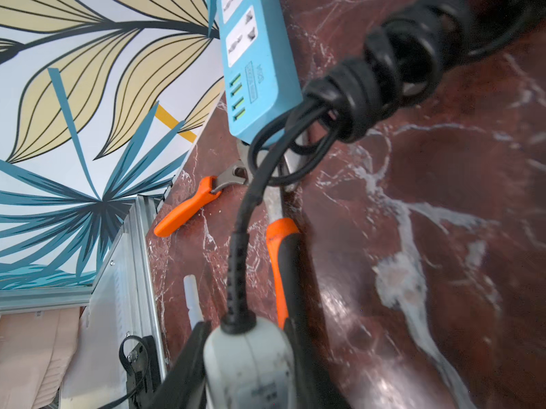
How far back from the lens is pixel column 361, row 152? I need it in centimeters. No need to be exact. 14cm
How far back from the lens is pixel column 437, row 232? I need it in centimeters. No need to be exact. 11cm
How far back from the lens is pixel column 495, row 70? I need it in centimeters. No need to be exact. 11cm
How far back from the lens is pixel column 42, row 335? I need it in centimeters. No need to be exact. 42cm
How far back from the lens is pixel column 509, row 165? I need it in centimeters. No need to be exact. 10cm
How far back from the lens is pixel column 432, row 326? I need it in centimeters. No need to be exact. 11cm
